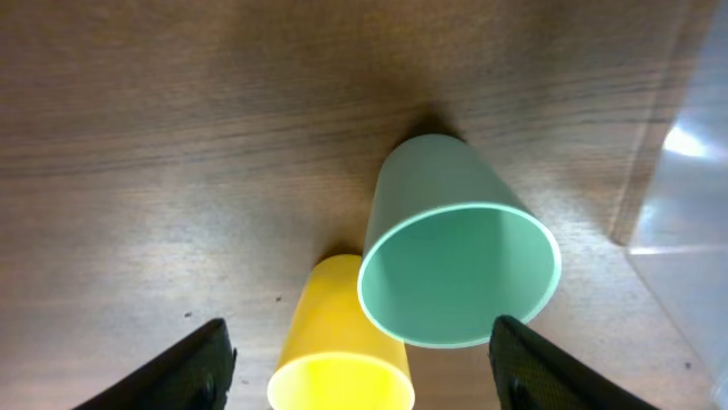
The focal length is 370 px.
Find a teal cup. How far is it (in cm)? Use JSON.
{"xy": [461, 267], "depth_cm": 18.8}
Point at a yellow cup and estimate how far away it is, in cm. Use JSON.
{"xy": [342, 370], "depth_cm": 23.7}
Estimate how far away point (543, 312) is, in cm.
27.6
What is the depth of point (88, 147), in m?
0.213
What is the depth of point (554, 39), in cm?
17.3
